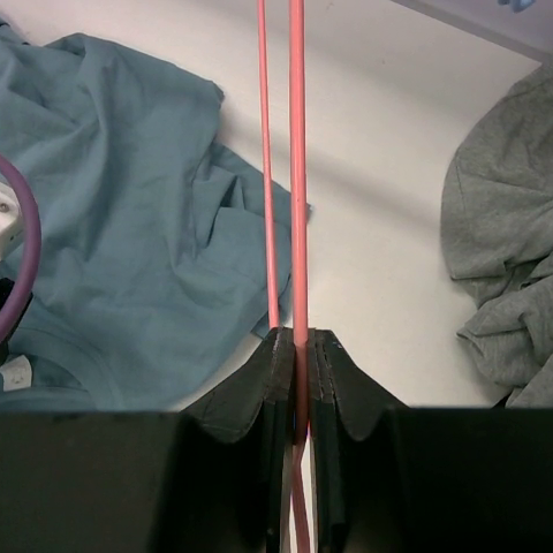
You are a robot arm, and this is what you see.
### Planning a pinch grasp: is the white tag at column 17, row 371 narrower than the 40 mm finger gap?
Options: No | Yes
Yes

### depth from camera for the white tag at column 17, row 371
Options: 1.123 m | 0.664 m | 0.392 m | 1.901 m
0.392 m

